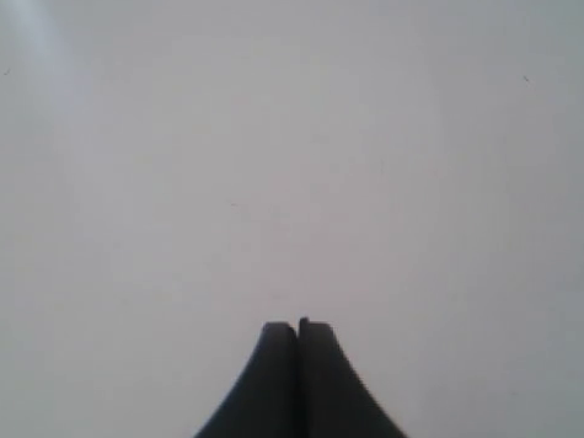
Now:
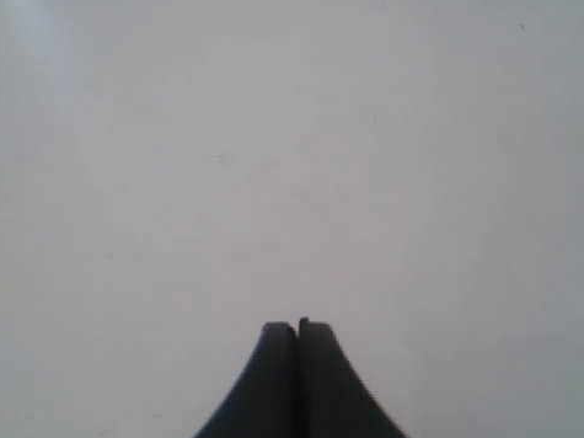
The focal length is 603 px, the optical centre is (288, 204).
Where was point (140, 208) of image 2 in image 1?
[154, 258]
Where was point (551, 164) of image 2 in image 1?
[555, 219]
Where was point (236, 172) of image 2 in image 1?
[248, 223]
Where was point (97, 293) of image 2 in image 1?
[111, 343]
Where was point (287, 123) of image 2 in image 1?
[297, 174]
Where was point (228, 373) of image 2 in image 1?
hidden
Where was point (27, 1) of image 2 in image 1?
[48, 50]
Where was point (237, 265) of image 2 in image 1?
[248, 316]
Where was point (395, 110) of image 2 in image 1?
[402, 162]
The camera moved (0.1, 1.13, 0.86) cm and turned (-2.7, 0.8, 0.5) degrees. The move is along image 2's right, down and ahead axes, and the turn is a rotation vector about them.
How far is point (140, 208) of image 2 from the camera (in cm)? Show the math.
In image 1: (154, 258)
Lens distortion: small
Corrected for the turn = (154, 258) rotated by (2.7, -0.8, -0.5) degrees = (146, 231)
Shift in y = 231 - 208 = 23 px
Pixels from centre = 231 - 204 = 27 px
Depth = (focal length × move down - pixels from centre × move ahead) / shift = (603 × 1.13 - 27 × 0.86) / 23 = (681.39 - 23.22) / 23 = 658.17 / 23 = 28.6 cm
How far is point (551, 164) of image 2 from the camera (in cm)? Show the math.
In image 1: (555, 219)
Lens distortion: small
Corrected for the turn = (555, 219) rotated by (2.7, -0.8, -0.5) degrees = (545, 188)
Shift in y = 188 - 164 = 24 px
Pixels from centre = 188 - 204 = -16 px
Depth = (focal length × move down - pixels from centre × move ahead) / shift = (603 × 1.13 - (-16) × 0.86) / 24 = (681.39 - (-13.76)) / 24 = 695.15 / 24 = 29.0 cm
